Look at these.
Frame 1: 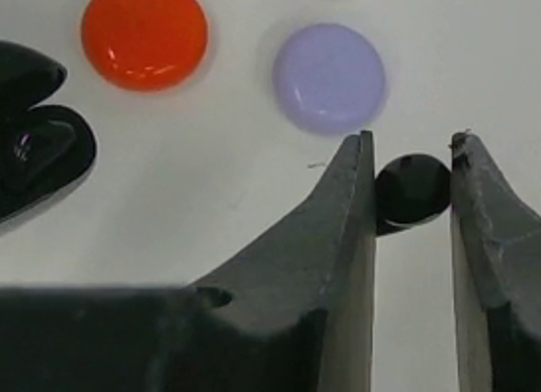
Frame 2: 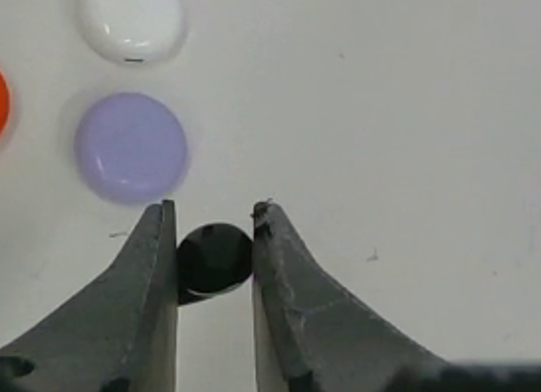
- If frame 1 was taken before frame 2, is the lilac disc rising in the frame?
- No.
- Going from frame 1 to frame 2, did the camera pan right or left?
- Right.
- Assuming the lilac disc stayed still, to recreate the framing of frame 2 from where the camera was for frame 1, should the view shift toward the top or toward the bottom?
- Toward the top.
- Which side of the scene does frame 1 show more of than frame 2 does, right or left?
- Left.
